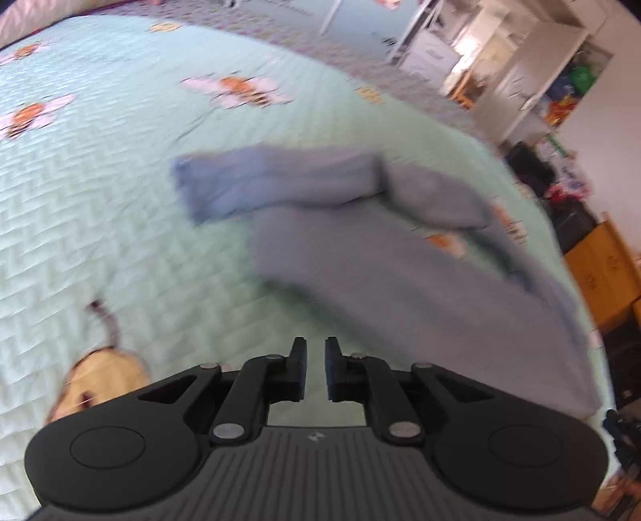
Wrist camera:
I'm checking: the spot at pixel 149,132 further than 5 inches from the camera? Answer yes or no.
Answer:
Yes.
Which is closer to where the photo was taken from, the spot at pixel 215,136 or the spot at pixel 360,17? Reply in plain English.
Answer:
It looks like the spot at pixel 215,136 is nearer.
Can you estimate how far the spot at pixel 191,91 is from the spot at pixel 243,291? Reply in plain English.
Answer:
Somewhere around 12.8 inches.
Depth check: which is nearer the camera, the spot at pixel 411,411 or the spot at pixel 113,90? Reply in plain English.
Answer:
Pretty sure it's the spot at pixel 411,411.
